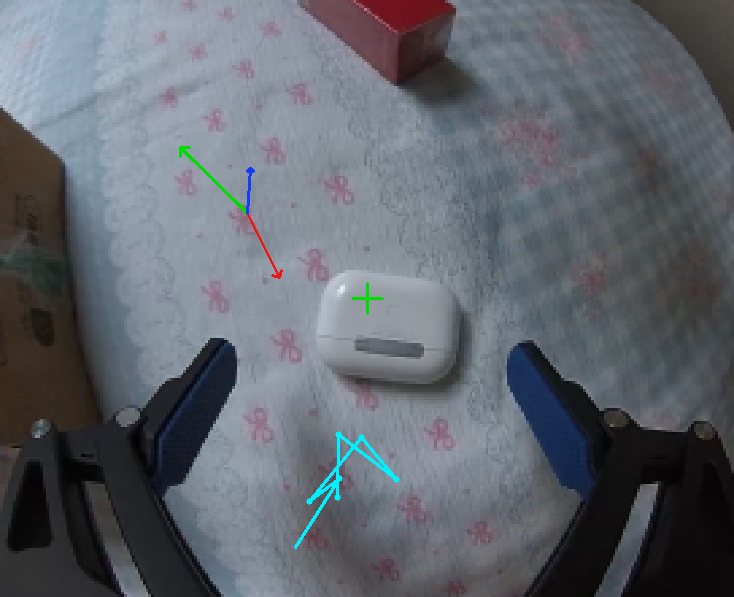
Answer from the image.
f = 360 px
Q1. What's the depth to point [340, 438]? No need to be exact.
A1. ~144 mm.

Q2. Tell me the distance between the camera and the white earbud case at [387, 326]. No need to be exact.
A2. ~137 mm.

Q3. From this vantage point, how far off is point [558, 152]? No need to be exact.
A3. ~162 mm.

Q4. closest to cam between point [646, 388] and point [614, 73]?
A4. Point [646, 388].

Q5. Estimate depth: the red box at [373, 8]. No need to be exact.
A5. ~129 mm.

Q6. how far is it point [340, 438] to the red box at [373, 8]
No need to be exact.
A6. ~198 mm.

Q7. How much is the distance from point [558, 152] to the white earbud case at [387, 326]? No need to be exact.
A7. ~133 mm.

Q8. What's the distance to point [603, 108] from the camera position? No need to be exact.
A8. ~165 mm.

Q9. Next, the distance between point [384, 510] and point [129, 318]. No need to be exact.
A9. ~148 mm.

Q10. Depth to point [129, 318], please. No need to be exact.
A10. ~147 mm.

